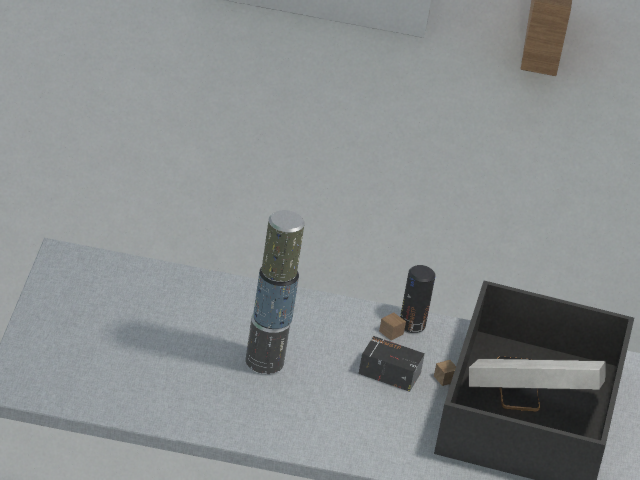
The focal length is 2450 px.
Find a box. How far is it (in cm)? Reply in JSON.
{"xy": [537, 374], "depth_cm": 454.7}
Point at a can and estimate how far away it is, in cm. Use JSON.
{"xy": [283, 246], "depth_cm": 445.0}
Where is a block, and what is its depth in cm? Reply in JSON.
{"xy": [392, 326], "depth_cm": 474.5}
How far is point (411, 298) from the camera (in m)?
4.741
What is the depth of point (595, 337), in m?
4.759
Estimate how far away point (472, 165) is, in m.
6.845
